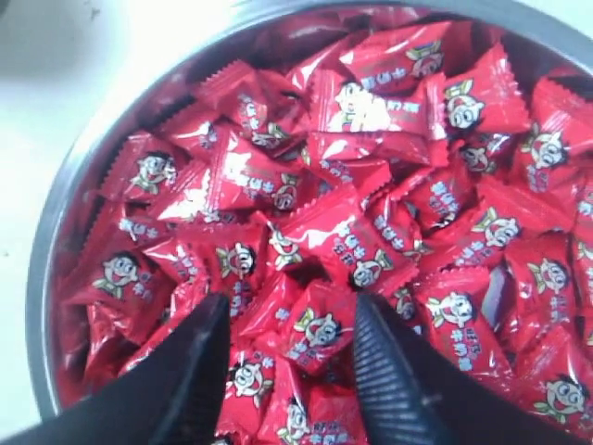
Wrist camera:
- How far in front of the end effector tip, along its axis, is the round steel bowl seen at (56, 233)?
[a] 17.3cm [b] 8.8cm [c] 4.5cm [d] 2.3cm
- [c]
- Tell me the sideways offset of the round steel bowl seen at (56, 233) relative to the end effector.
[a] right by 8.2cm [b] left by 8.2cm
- [b]
